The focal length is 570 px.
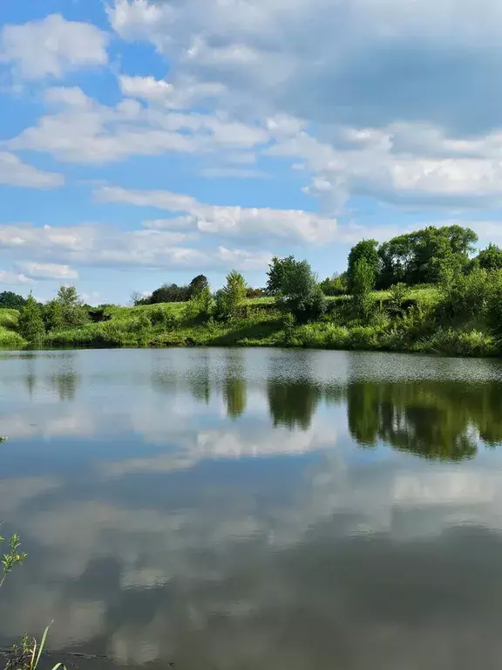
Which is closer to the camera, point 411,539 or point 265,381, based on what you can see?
point 411,539

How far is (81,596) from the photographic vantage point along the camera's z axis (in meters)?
5.84

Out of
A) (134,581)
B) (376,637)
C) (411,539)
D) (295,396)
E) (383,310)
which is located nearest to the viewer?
(376,637)

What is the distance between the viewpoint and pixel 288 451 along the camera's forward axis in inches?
477

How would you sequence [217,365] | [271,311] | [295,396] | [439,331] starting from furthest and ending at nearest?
[271,311]
[439,331]
[217,365]
[295,396]

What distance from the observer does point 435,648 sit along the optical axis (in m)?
4.93

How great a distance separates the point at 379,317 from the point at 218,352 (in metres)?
15.0

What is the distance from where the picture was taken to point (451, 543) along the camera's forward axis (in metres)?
7.18

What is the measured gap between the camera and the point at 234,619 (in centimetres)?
536

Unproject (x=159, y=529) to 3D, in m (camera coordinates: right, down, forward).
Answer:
(-1.23, 2.61, 7.68)

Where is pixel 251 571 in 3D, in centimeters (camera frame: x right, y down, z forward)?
(0, 263, 638)

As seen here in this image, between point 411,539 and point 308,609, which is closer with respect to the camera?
point 308,609

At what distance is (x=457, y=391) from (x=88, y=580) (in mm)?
17730

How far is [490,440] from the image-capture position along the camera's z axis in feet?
43.5

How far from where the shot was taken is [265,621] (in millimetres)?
5320

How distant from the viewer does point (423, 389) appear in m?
22.0

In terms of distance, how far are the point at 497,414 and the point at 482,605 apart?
470 inches

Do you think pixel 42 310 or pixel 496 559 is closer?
pixel 496 559

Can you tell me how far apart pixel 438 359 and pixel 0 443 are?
89.7 ft

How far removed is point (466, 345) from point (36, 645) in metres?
36.3

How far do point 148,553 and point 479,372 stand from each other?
2318 cm

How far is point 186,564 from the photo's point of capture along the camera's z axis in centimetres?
656

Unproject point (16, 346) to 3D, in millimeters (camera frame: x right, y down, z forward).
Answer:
(-24429, 1224, 59594)
